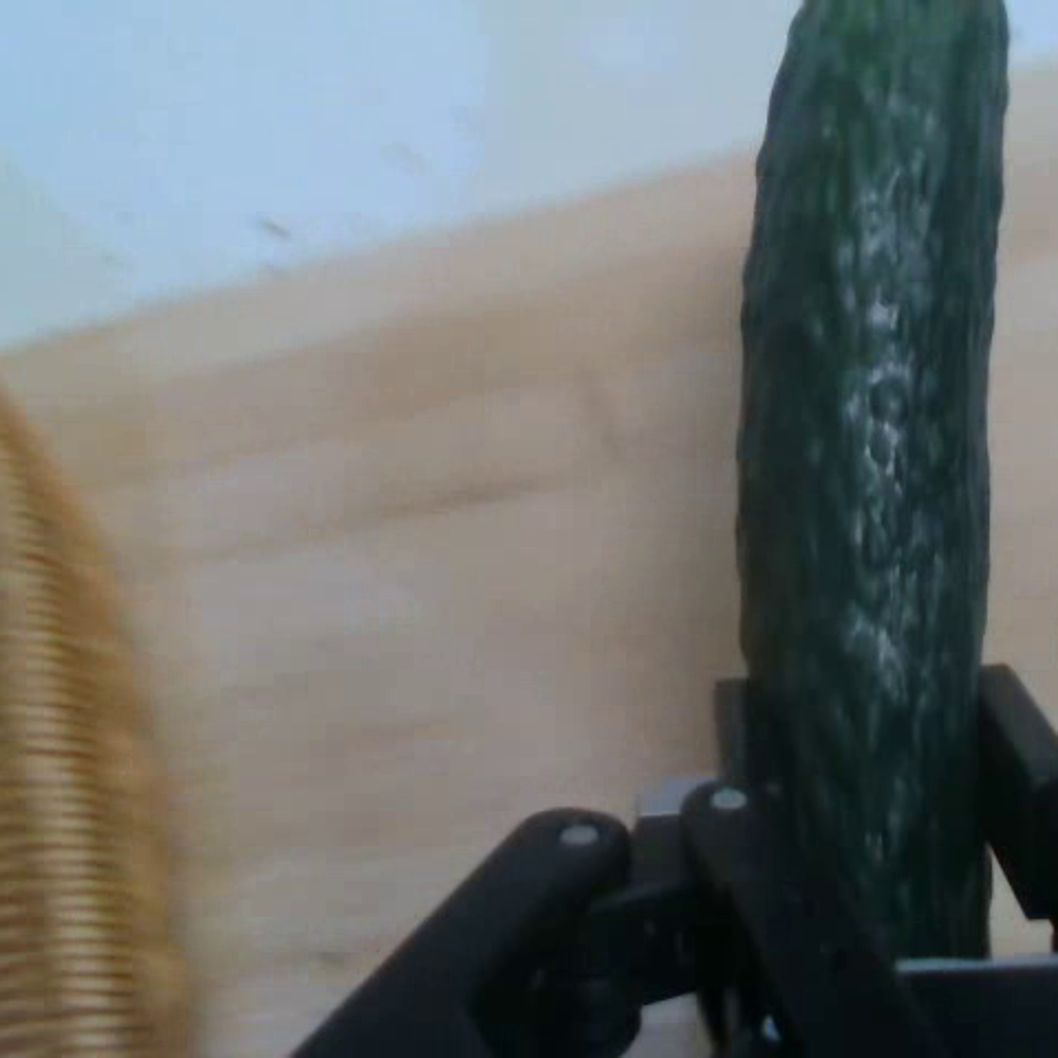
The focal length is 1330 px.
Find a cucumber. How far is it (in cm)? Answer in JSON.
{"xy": [873, 254], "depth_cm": 17.4}
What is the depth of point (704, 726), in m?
0.289
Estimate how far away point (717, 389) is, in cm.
30.5
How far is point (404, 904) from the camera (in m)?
0.293
